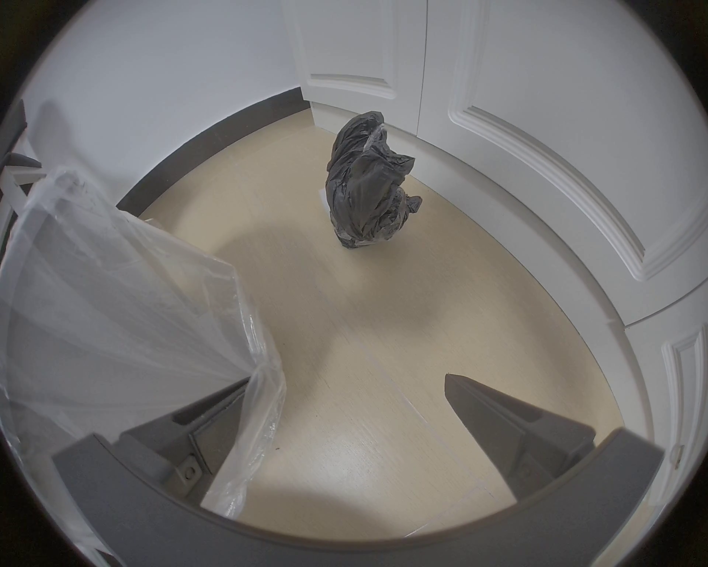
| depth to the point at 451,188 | 26.9 centimeters |
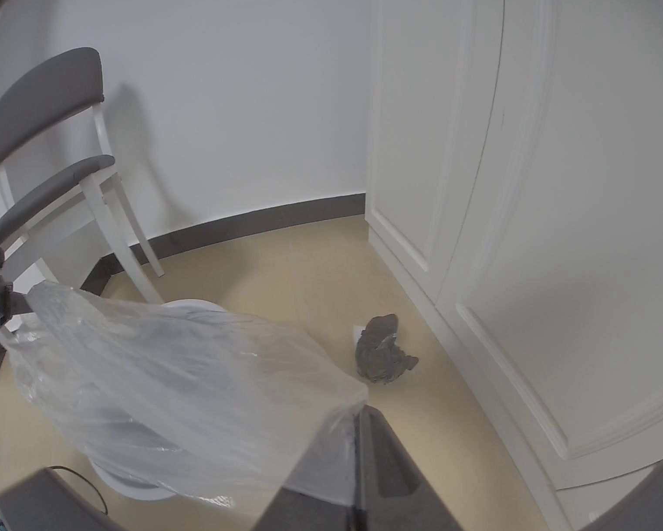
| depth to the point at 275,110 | 64.3 centimeters |
